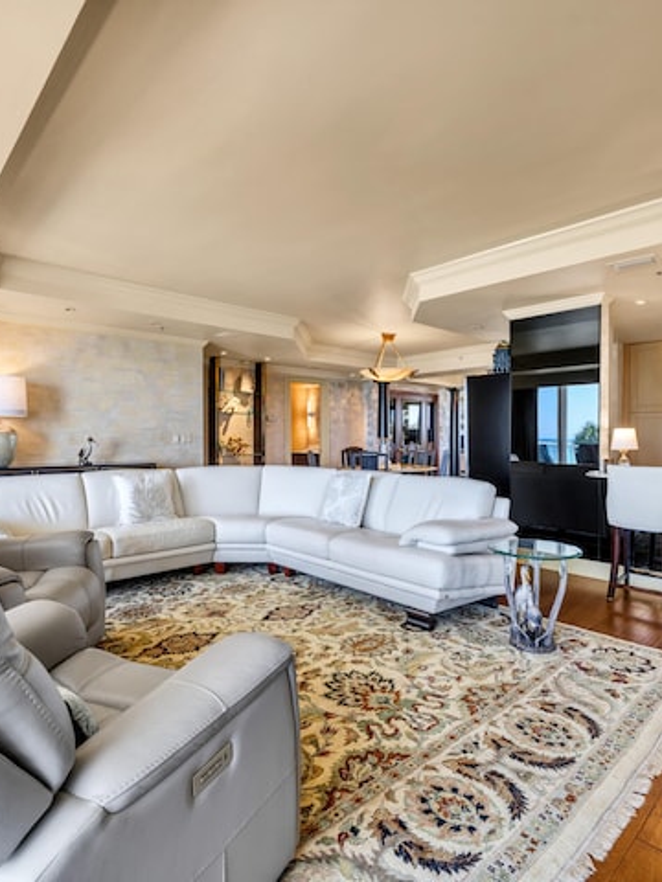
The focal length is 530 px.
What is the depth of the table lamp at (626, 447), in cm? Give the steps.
Edge pixels: (624, 427), (624, 464)
Real size ≈ 30.9 cm
Apparent size = 464 - 427 = 37 px
Depth = focal length × real size / apparent size = 530 × 30.9 / 37 = 442.6 cm
